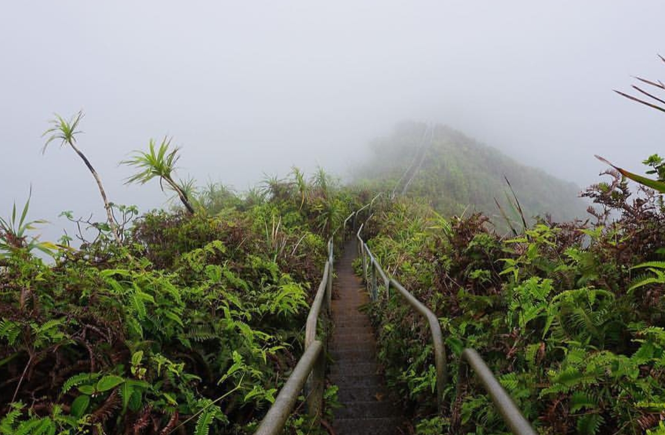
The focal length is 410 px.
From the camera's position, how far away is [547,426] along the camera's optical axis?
5.57 feet

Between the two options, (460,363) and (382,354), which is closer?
(460,363)

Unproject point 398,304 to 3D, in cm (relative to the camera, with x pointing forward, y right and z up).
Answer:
(467, 76, -100)

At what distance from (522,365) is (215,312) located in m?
2.04

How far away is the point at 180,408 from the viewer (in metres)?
2.12

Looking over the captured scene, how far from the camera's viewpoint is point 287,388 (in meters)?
1.78

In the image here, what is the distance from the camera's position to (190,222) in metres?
4.89

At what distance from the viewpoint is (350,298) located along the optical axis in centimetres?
798

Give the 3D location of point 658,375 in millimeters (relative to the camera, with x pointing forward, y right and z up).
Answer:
(1382, 1150, -557)

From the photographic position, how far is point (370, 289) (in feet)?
25.2

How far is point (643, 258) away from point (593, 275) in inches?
10.9

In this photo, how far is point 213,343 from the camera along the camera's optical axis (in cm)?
276

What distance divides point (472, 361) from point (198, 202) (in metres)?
5.71

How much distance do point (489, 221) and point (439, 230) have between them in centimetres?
498

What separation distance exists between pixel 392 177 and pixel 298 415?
23.1m

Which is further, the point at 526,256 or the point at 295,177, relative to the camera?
the point at 295,177

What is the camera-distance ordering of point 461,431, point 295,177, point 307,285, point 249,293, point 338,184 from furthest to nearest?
1. point 338,184
2. point 295,177
3. point 307,285
4. point 249,293
5. point 461,431

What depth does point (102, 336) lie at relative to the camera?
6.82 feet

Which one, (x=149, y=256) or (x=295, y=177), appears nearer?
(x=149, y=256)

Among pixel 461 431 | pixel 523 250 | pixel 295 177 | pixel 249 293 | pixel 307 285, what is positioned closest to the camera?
pixel 461 431

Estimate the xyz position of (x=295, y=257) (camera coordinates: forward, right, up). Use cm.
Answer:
(669, -59, -65)

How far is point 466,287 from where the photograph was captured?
3.44m

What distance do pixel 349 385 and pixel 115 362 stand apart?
263 cm
